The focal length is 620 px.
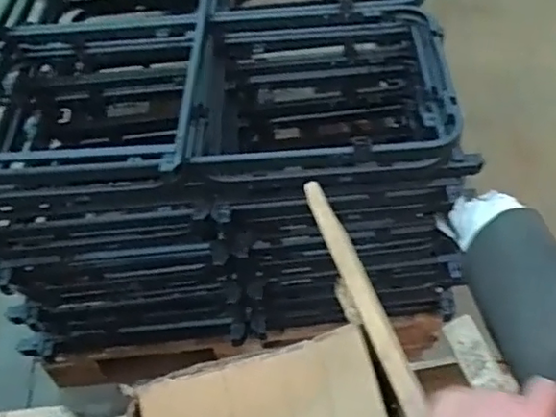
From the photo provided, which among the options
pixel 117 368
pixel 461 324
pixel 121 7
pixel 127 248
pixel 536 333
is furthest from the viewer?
pixel 121 7

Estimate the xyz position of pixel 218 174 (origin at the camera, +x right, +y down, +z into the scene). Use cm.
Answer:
(-10.7, -5.9, 114.8)

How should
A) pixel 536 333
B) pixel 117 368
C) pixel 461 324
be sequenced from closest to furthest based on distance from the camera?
1. pixel 536 333
2. pixel 461 324
3. pixel 117 368

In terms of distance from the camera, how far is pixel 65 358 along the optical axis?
1525 millimetres

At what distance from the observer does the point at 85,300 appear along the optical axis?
143.8 cm

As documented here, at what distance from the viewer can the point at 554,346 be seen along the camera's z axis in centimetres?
60.7

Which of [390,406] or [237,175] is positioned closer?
[390,406]

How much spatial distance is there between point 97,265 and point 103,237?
79mm

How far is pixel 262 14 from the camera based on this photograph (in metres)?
1.50

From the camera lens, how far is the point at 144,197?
1.32m

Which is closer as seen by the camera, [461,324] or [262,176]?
[461,324]

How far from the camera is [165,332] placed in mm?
1589

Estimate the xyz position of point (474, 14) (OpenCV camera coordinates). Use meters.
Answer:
(0.733, -0.712, 2.333)

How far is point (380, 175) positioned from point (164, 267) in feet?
1.96

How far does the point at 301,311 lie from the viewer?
1.55 meters

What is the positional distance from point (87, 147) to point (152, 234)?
0.35 meters

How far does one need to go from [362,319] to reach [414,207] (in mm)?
621

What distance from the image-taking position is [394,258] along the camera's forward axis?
145.5 cm

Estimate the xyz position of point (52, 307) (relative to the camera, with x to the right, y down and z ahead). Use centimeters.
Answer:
(-50.6, 22.7, 141.8)

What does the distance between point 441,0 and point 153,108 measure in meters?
1.30

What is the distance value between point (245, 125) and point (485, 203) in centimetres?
97.5

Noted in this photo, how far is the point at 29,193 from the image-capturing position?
1.42m
